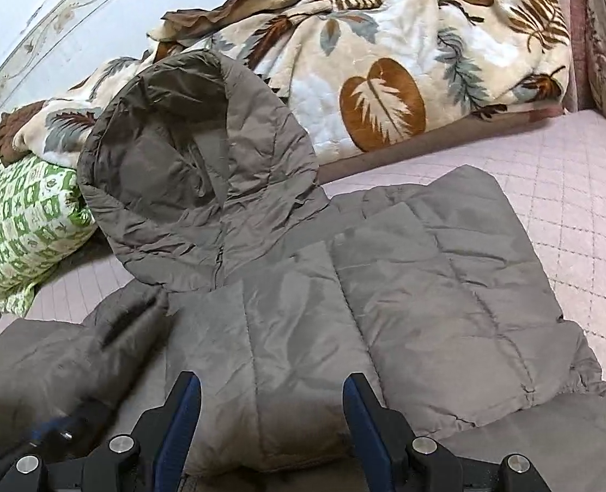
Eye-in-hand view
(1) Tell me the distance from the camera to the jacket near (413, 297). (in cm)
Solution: 18.8 centimetres
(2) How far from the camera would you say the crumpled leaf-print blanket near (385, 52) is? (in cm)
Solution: 37.6 centimetres
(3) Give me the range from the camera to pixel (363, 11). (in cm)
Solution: 40.7 centimetres
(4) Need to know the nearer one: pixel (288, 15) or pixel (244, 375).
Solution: pixel (244, 375)
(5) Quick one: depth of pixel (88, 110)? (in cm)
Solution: 45.7 centimetres
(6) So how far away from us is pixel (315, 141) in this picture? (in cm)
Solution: 43.2 centimetres
